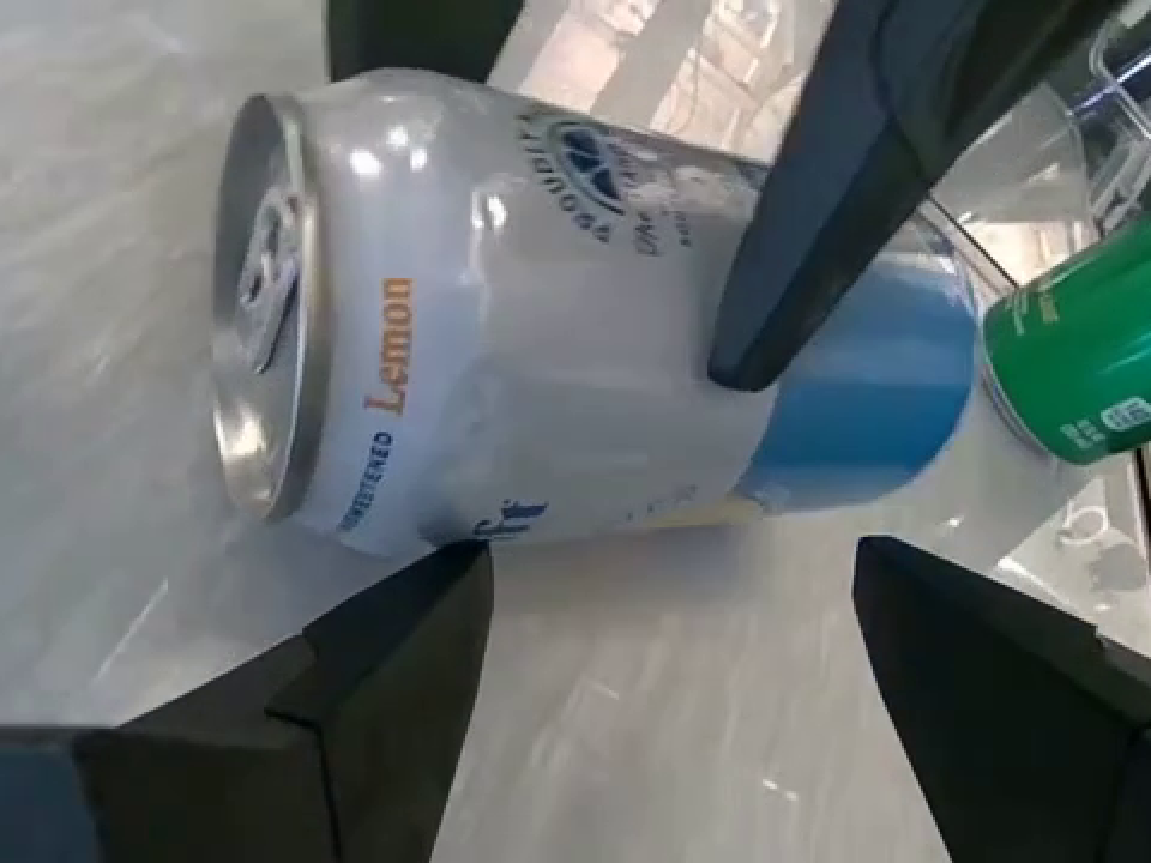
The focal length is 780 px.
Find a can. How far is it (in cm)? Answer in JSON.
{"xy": [478, 243], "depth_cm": 8.7}
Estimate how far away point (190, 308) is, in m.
0.133
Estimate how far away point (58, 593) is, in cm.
10.5
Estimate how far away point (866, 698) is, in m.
0.182
